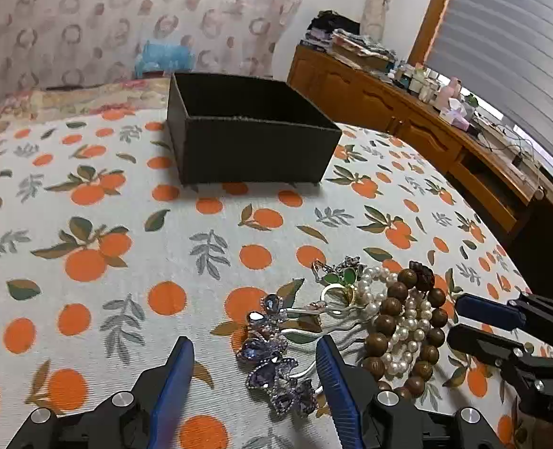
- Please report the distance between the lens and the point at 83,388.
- Roughly 9.5 centimetres
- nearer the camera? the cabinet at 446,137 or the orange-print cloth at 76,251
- The orange-print cloth
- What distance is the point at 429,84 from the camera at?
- Roughly 144.5 centimetres
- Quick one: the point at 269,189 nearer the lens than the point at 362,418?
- No
